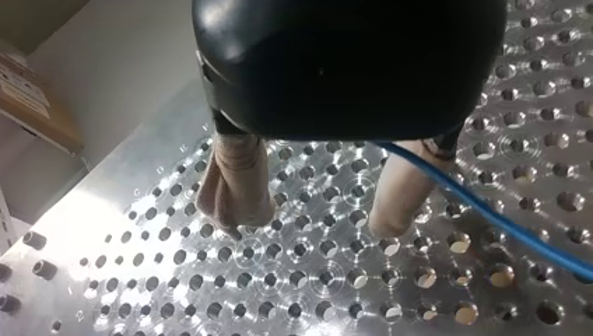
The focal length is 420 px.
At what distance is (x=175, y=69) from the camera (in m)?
1.480

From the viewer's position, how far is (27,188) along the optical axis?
4.392 ft

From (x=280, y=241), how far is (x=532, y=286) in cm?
10.9

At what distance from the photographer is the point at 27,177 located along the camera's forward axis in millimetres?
1322

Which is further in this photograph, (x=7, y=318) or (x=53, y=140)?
(x=53, y=140)

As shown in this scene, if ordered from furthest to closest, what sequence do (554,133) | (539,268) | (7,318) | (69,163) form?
(69,163)
(7,318)
(554,133)
(539,268)

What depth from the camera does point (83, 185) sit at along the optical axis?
11.44 inches

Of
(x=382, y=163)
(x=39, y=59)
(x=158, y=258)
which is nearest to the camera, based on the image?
(x=382, y=163)

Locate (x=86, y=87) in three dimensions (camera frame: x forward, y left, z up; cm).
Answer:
(162.9, 82.2, 35.8)

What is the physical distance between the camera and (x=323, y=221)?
0.206 metres

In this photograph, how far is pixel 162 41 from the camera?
5.213 feet

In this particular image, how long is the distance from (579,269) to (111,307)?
0.221m

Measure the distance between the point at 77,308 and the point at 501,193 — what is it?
0.748 feet

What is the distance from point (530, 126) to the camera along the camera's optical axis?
187 millimetres

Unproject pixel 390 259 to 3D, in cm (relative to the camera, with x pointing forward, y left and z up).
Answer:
(18.4, -3.9, -3.4)

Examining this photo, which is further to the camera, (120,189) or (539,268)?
(120,189)

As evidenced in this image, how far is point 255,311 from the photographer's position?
197 millimetres

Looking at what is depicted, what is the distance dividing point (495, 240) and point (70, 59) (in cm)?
200.4

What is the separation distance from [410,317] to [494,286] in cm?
3.4

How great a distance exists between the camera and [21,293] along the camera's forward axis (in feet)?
0.860

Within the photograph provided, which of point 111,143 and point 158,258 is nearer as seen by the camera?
point 158,258

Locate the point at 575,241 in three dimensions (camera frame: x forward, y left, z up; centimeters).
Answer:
(15.9, -10.2, -2.2)

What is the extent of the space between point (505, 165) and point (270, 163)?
0.117 m
